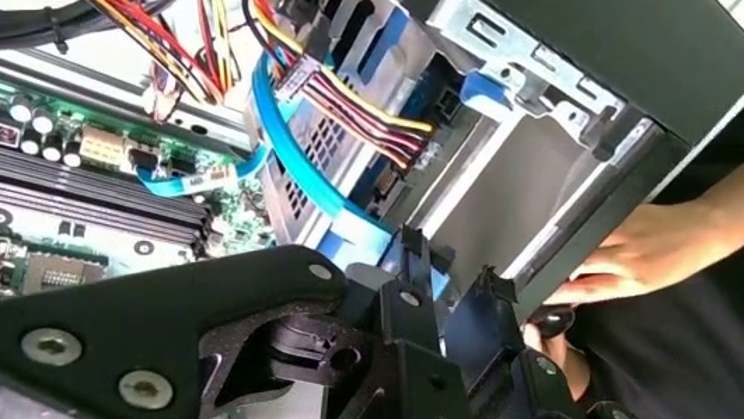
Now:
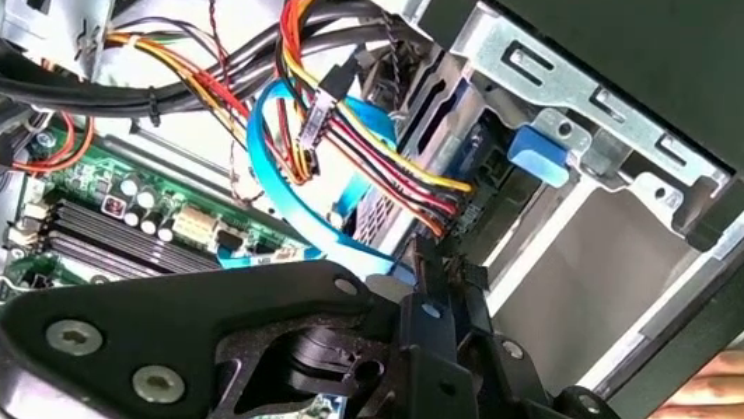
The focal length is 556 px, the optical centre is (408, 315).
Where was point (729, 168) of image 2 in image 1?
[624, 98]
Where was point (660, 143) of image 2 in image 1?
[579, 84]
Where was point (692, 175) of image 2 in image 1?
[600, 106]
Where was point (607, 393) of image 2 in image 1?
[531, 273]
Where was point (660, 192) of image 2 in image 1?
[573, 115]
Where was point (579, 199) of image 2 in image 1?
[511, 125]
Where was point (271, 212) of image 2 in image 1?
[179, 123]
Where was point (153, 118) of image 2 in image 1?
[59, 45]
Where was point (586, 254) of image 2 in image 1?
hidden
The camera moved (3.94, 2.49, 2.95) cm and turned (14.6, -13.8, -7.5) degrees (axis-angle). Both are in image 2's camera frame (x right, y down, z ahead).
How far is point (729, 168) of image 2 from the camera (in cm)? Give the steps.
Match in image 1: (624, 98)
Lens distortion: small
Corrected for the turn = (624, 98) rotated by (-14.6, 13.8, 7.5) degrees = (798, 272)
Parallax in y = 272 - 168 = 104 px
Pixels from centre = 272 - 315 = -43 px
Depth = (focal length * move down - pixels from centre * move ahead) / parallax = (556 * 2.49 - (-43) * 2.95) / 104 = (1384.44 - (-126.85)) / 104 = 1511.29 / 104 = 14.5 cm
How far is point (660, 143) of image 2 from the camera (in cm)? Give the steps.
Match in image 1: (579, 84)
Lens distortion: small
Corrected for the turn = (579, 84) rotated by (-14.6, 13.8, 7.5) degrees = (745, 255)
Parallax in y = 255 - 143 = 112 px
Pixels from centre = 255 - 315 = -60 px
Depth = (focal length * move down - pixels from centre * move ahead) / parallax = (556 * 2.49 - (-60) * 2.95) / 112 = (1384.44 - (-177)) / 112 = 1561.44 / 112 = 13.9 cm
